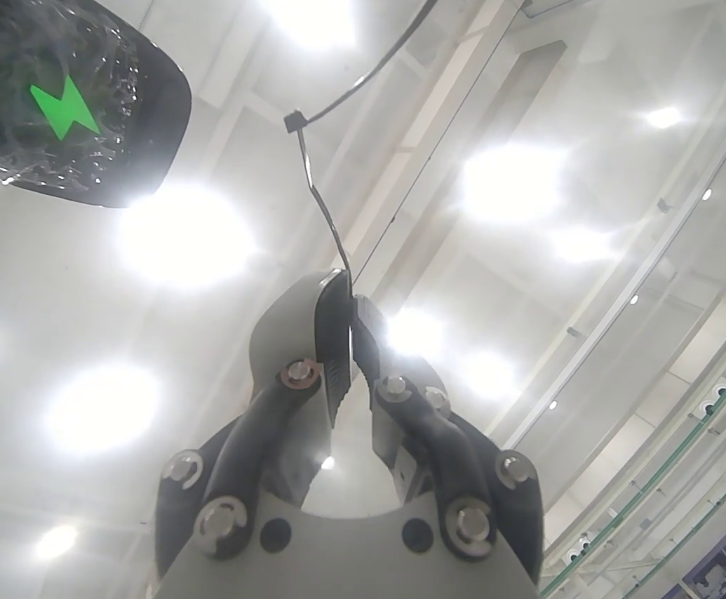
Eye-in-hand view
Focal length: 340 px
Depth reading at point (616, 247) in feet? 12.6
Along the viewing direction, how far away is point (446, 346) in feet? 14.3
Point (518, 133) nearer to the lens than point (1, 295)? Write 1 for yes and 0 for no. 0
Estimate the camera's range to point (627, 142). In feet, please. 12.9
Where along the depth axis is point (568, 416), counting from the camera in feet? 13.7
